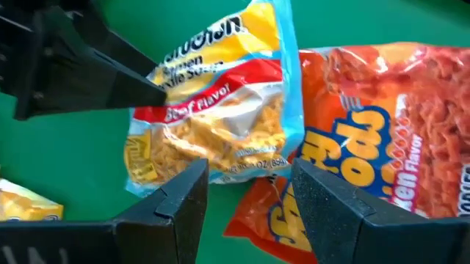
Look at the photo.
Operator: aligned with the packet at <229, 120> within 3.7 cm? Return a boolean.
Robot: true
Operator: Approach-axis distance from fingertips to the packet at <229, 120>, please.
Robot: 3.2 cm
